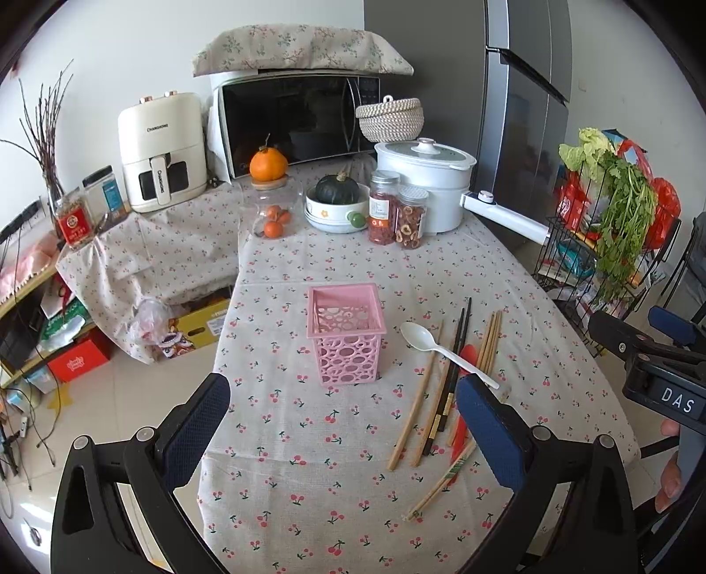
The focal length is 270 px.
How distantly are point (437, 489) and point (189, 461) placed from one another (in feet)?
0.833

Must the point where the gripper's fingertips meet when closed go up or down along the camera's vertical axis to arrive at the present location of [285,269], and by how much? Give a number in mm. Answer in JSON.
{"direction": "up", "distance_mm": 89}

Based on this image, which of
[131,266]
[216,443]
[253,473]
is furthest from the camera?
[131,266]

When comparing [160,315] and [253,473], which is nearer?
[253,473]

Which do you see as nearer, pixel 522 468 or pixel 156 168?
pixel 522 468

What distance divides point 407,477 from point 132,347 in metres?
0.771

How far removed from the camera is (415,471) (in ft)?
0.774

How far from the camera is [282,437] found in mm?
269

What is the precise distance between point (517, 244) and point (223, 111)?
127.3 centimetres

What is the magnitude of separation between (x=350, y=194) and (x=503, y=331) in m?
0.411

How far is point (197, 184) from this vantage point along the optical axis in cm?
58.0

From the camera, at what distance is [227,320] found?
407 millimetres

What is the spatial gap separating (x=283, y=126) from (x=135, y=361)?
83.6cm

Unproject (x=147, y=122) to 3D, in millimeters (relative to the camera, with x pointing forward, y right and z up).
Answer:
(397, -456, 404)

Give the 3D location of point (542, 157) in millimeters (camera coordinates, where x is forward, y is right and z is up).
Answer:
(795, 825, 586)

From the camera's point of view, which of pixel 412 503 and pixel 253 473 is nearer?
pixel 412 503

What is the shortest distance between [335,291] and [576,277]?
0.580 meters

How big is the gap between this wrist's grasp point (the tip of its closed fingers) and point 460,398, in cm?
5.7

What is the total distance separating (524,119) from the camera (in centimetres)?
58.0

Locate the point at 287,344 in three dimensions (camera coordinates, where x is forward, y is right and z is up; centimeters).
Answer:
(37.3, -8.1, -6.5)

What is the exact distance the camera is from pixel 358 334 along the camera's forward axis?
0.259 meters

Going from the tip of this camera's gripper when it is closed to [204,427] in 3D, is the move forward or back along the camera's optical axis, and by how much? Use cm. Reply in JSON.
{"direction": "back", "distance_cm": 5.0}

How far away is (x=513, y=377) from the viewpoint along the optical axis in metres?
0.313

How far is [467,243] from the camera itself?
0.570 m

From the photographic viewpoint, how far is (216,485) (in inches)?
8.44

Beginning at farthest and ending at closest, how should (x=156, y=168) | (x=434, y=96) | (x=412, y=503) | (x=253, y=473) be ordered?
1. (x=434, y=96)
2. (x=156, y=168)
3. (x=253, y=473)
4. (x=412, y=503)

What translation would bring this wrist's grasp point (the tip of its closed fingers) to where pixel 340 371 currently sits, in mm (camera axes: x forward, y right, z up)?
(176, -5, -50)
